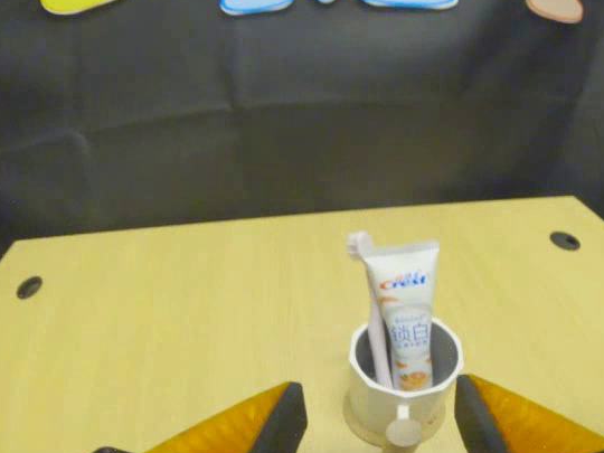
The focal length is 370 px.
i need the depth for the surface at (512, 354)
(in cm)
Answer: Approx. 32.3 cm
please estimate depth for the surface at (232, 55)
(in cm)
Answer: Approx. 54.2 cm
What distance is the surface at (462, 63) from the camera at, in cm?
Answer: Approx. 51.7 cm
